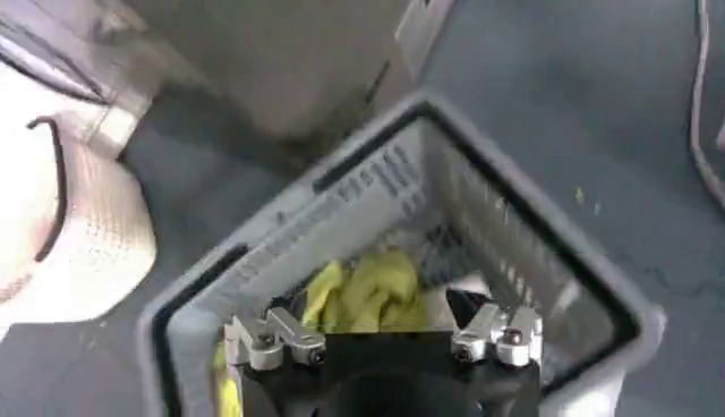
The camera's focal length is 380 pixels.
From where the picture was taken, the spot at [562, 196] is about 47.1 cm away.
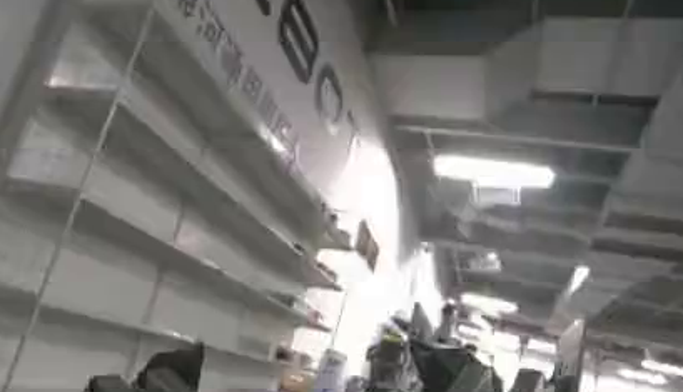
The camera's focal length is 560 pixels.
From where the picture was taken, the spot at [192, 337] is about 254.5 cm away.
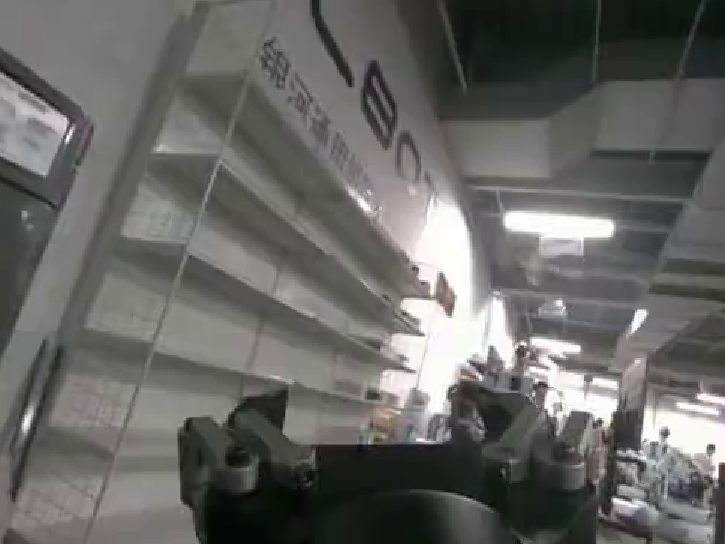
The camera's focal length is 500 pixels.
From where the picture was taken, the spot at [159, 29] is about 163.6 cm away.
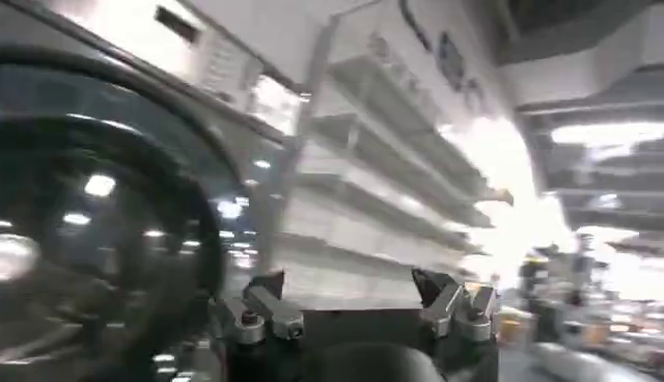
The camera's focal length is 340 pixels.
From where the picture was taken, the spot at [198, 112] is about 52.5 cm away.
